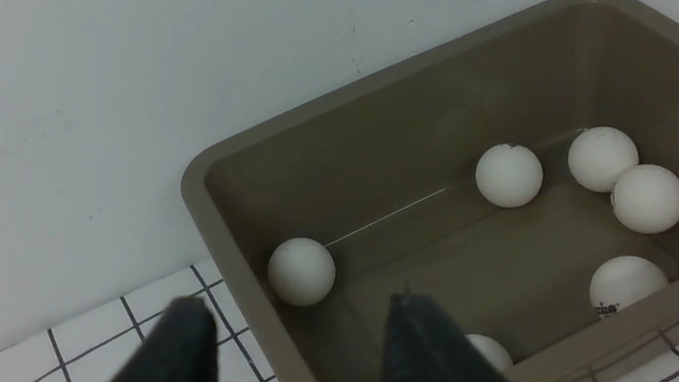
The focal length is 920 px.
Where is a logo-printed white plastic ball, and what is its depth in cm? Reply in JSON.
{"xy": [630, 278], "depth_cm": 48.7}
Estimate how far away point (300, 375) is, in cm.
41.1
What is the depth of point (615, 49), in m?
0.583
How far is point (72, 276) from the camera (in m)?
0.567
